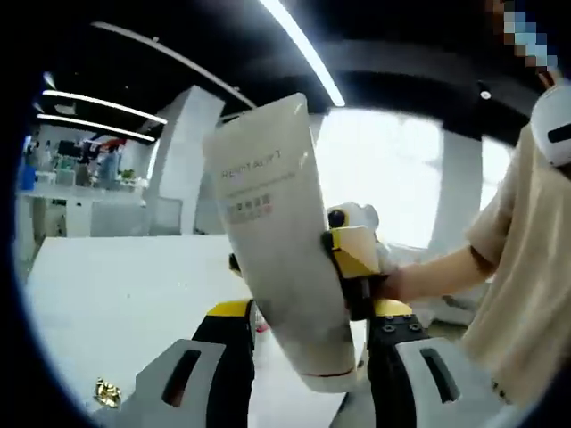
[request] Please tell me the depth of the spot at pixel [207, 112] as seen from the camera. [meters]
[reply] ~2.24 metres
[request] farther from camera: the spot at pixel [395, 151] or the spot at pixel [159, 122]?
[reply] the spot at pixel [159, 122]
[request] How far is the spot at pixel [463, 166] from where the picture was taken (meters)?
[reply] ~1.67 metres
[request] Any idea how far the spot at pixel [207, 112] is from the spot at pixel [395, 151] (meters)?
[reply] ~2.72 metres
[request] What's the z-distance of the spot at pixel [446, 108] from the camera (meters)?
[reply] ~1.69 metres
